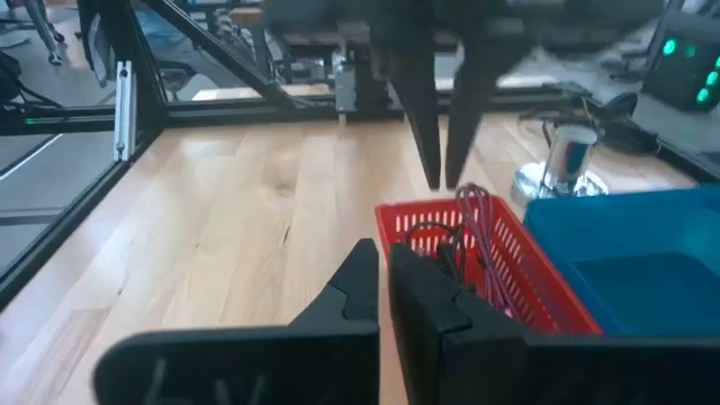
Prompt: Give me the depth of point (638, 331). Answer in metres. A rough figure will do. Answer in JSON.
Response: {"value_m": 0.27}

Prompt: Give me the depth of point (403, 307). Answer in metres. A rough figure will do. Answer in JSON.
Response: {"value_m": 0.09}

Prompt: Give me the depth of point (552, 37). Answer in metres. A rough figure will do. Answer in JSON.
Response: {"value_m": 0.18}

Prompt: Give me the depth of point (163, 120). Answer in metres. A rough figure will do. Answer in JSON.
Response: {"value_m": 0.60}

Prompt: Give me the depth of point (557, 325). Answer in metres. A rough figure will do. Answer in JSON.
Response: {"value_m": 0.24}

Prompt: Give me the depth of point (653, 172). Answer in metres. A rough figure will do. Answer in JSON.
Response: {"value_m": 0.45}

